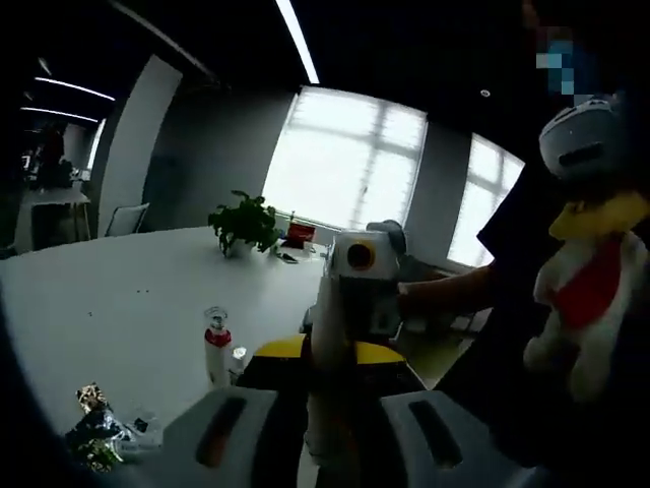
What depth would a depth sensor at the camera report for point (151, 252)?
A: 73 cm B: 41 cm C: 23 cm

A

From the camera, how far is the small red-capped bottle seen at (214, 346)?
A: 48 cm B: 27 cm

B

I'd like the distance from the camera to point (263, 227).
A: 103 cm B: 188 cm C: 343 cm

A

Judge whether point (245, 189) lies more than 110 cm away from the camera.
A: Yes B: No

A

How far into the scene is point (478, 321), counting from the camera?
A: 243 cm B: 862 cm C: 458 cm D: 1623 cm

A

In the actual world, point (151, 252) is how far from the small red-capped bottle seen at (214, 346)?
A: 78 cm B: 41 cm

A

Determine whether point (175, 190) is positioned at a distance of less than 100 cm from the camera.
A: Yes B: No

B

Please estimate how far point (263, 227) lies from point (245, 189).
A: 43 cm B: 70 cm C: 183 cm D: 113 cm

C

